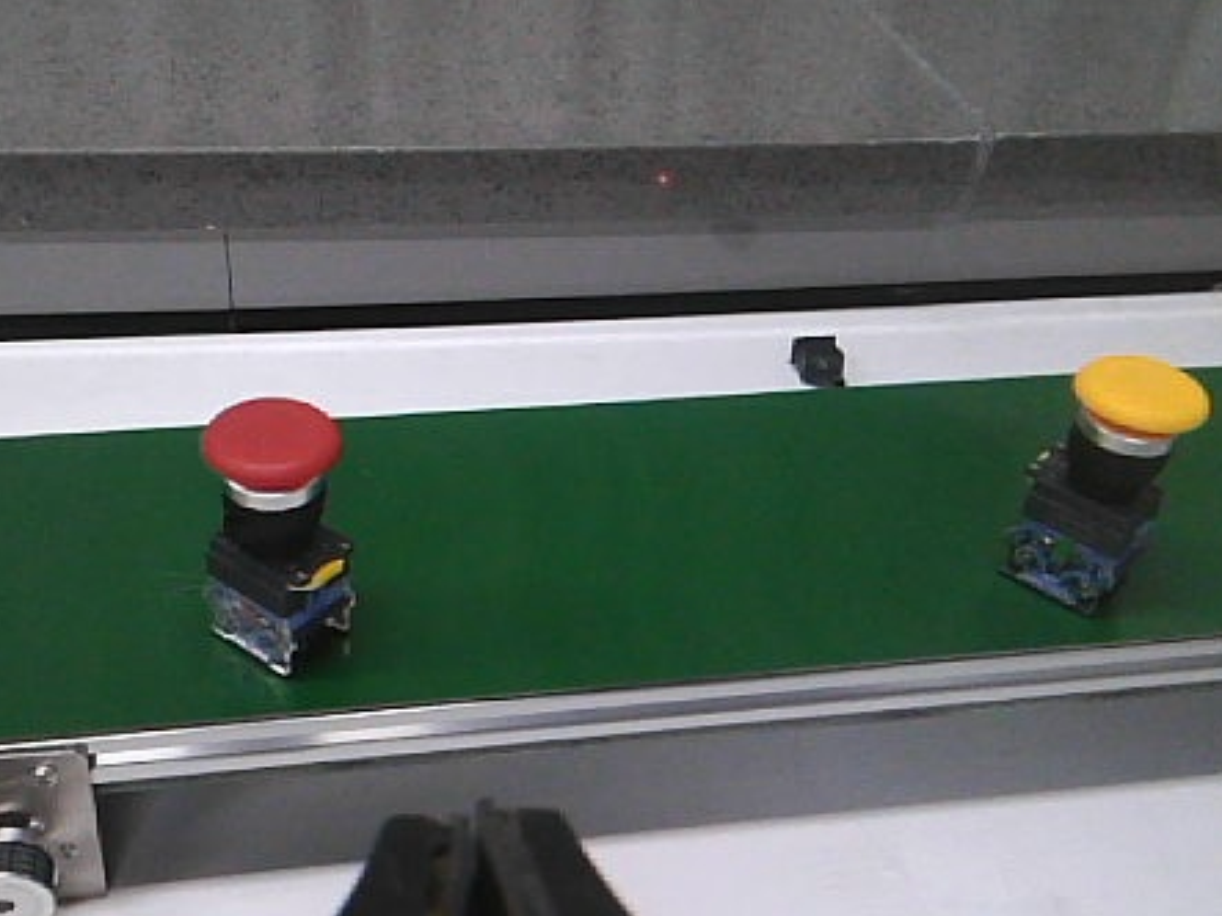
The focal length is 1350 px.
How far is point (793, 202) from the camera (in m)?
0.67
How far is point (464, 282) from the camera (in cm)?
68.1
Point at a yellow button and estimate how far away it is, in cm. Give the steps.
Location: (1135, 393)
Edges: (1077, 395), (1206, 395)
Size in pixels = 1206 − 1077 = 129 px
True size ≈ 3.7 cm
Distance from the camera = focal length × true size / size in pixels = 1350 × 3.7 / 129 = 38.7 cm
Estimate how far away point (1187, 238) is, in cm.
73.0
